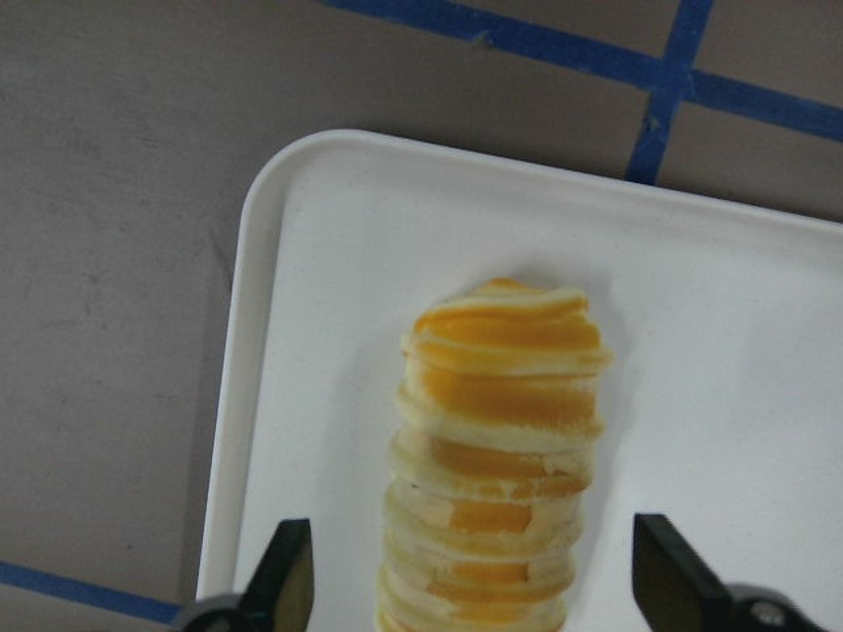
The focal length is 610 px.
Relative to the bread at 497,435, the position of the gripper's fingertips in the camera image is lower.
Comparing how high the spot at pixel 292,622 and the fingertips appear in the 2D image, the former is lower.
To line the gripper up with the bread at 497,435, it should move 0.008 meters right and 0.024 meters up.
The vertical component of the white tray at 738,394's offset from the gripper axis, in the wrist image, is 0.027 meters up.
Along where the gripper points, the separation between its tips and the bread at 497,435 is 0.014 meters.
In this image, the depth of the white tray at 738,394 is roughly 0.211 meters.
